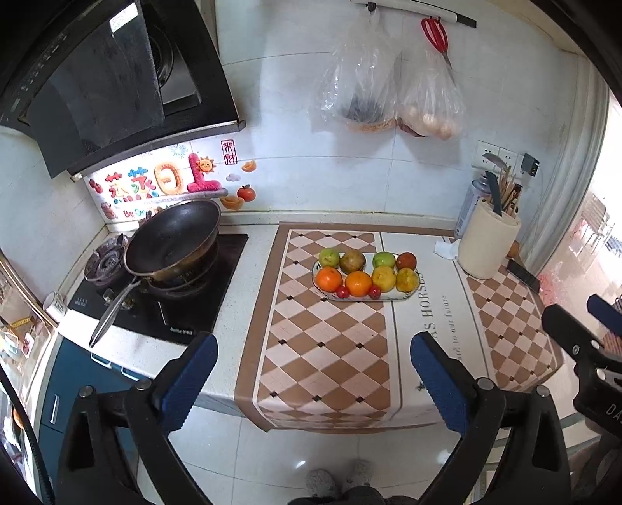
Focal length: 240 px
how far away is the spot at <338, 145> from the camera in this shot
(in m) 0.599 meters.
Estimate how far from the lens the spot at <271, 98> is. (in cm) 50.6 centimeters.
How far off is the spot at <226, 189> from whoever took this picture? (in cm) 72.0 centimeters.
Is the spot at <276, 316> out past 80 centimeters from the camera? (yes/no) No.
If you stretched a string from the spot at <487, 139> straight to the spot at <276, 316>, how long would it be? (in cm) 78.6 centimeters.
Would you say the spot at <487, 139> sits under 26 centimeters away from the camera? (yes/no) No.
